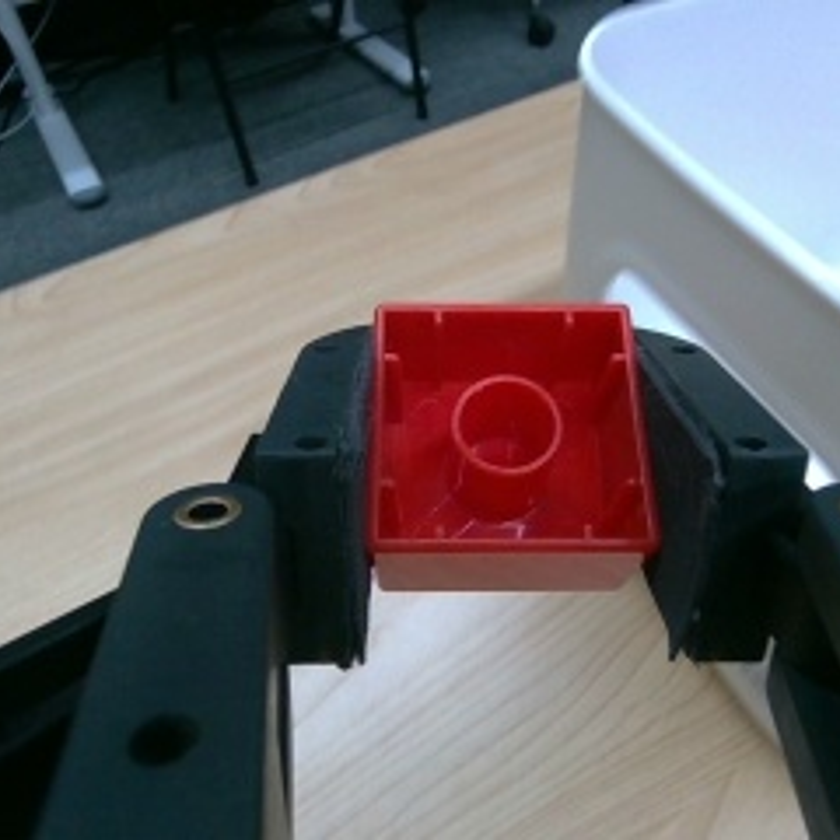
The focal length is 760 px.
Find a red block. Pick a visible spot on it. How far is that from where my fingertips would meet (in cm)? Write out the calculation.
Where the fingertips would meet: at (484, 387), depth ≈ 10.8 cm
Red block: at (509, 488), depth ≈ 9.6 cm
Ahead = object depth - fingertip depth = 9.6 - 10.8 = -1.2 cm
Right of the fingertips ≈ 0.3 cm
Down from the fingertips ≈ 1.3 cm
Straight-line distance = √(ahead² + right² + down²) = √((-1.2)² + 0.3² + 1.3²) = 1.8 cm
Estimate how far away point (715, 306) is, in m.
0.16
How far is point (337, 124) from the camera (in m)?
1.77
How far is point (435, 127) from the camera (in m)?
1.74
